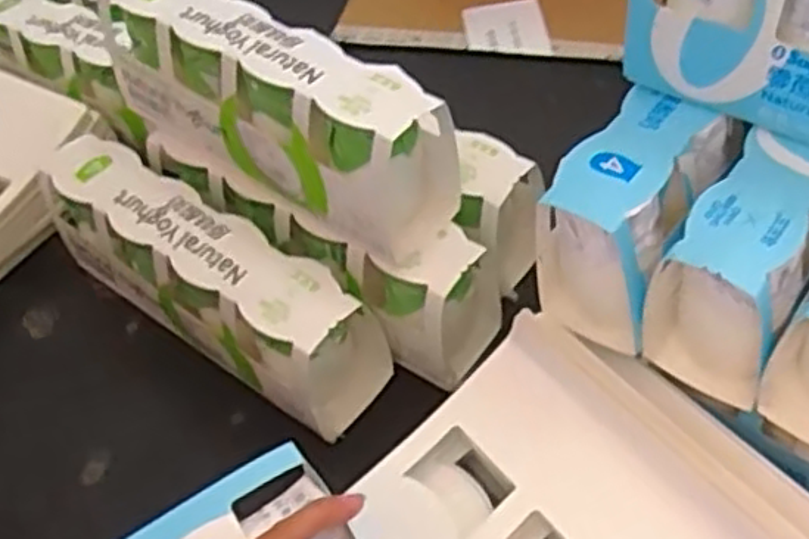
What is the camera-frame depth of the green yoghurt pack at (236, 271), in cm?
61.5
